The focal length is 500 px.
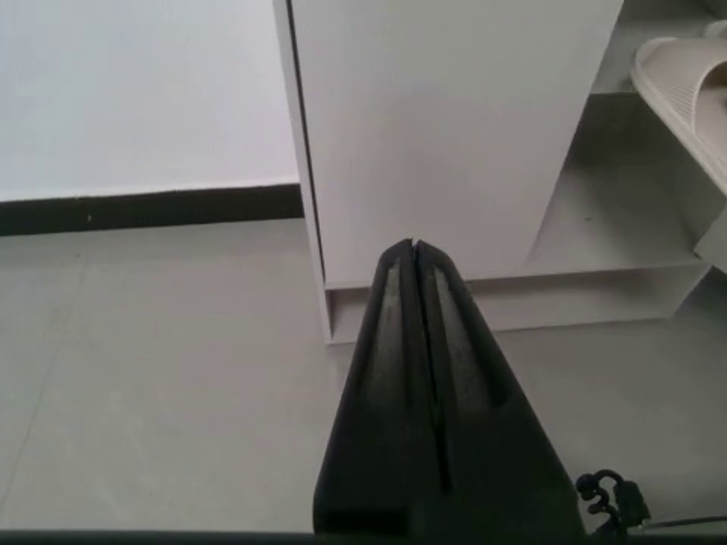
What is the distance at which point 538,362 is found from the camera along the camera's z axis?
0.62 meters

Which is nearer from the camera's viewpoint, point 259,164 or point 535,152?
point 535,152

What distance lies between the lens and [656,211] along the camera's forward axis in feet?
1.90

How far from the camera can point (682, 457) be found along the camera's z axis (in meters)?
0.54

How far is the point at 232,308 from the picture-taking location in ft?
2.17

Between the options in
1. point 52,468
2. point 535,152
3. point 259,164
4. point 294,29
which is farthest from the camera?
point 259,164

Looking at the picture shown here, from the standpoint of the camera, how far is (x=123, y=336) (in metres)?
0.64

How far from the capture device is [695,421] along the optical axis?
56.9 cm

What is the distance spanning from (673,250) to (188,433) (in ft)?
1.94

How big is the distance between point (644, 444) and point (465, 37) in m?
0.49

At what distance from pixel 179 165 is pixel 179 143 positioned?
37 mm

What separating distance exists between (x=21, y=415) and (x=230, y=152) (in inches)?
16.11

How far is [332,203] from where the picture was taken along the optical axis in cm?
43.7

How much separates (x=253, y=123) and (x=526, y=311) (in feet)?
1.42

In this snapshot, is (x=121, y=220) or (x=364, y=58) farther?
(x=121, y=220)

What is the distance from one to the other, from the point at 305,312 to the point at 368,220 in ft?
0.79

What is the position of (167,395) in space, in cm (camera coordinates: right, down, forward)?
(-23.6, 14.8, 58.7)

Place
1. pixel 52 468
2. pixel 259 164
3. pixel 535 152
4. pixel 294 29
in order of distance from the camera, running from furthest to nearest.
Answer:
pixel 259 164, pixel 52 468, pixel 535 152, pixel 294 29

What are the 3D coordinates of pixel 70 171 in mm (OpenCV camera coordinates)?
(-396, -136, 664)

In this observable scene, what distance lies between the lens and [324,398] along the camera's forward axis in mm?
587

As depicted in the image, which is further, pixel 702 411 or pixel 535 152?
pixel 702 411

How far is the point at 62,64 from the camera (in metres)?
0.56

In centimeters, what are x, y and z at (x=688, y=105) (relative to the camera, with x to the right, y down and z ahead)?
(22.3, -11.5, 33.0)
